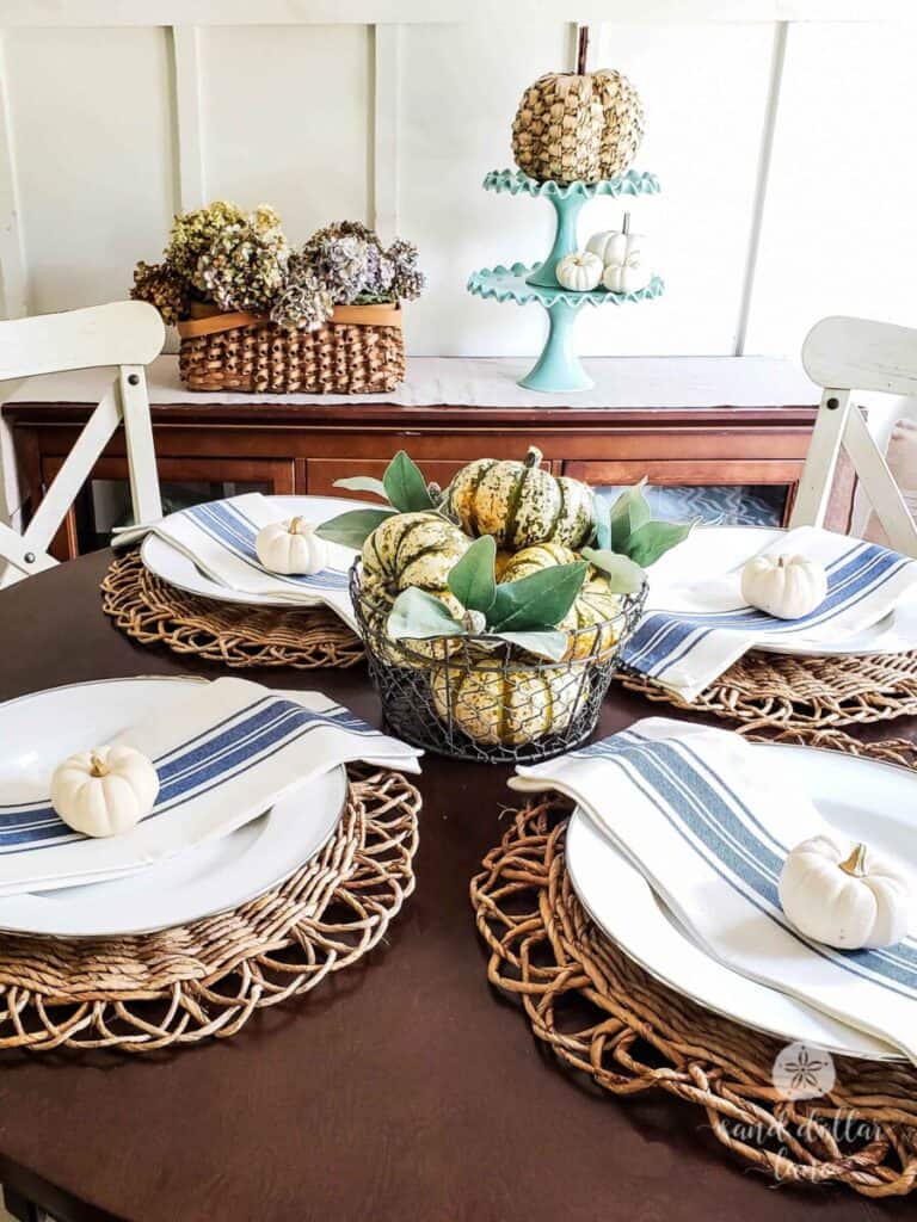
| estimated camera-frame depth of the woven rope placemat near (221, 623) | 6.3 feet |
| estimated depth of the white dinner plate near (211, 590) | 6.4 feet |
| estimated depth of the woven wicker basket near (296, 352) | 9.8 feet |
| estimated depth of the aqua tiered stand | 10.1 feet |
